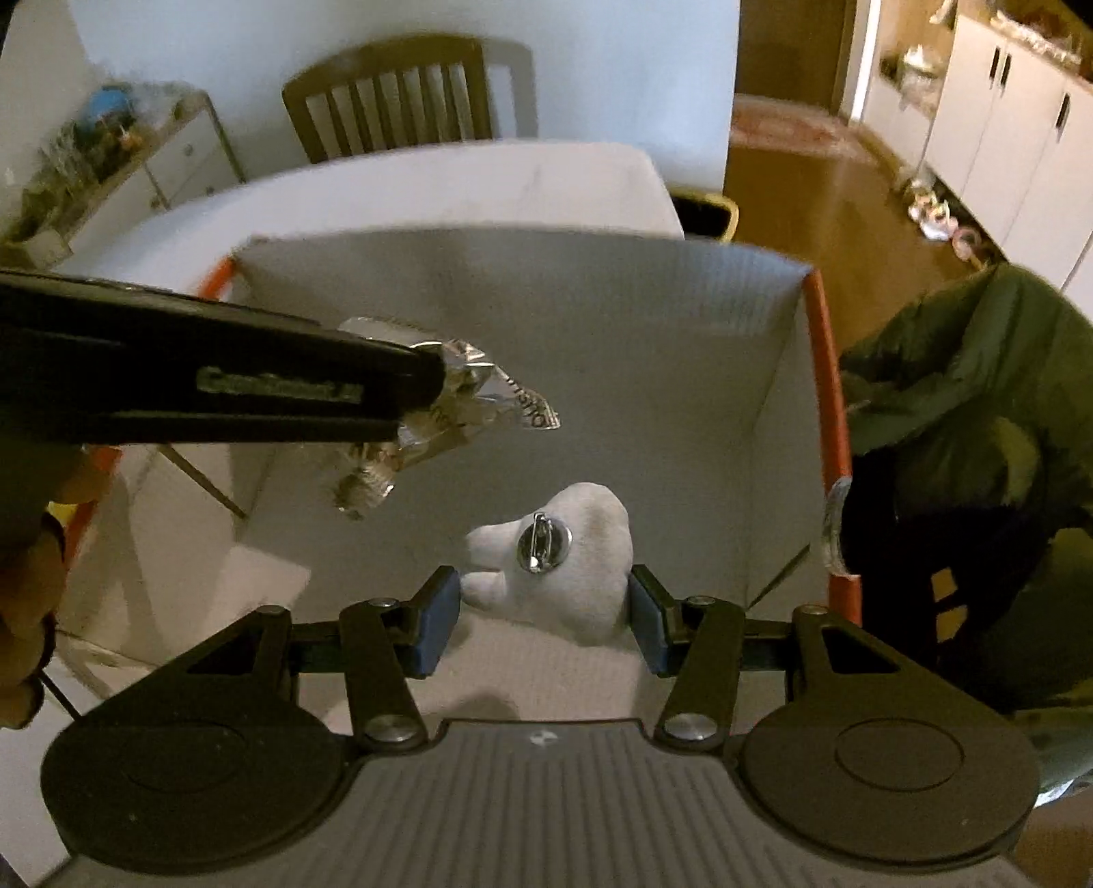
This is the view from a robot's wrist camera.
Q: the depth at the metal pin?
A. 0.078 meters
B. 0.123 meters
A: B
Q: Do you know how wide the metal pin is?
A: 0.013 meters
